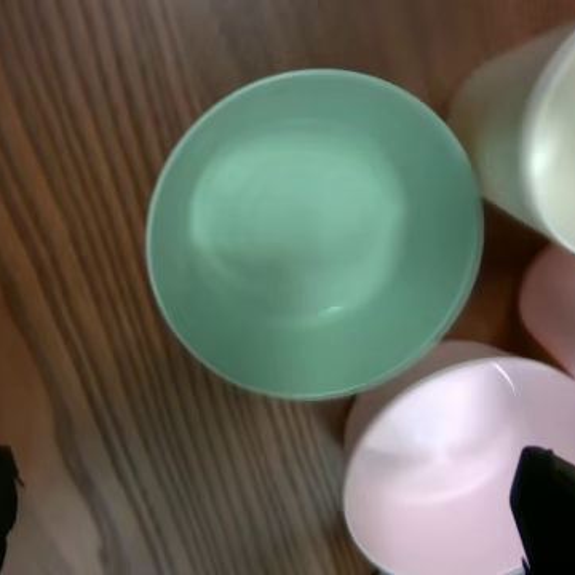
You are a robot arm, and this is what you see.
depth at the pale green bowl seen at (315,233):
24 centimetres
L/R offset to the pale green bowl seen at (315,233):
right by 2 centimetres
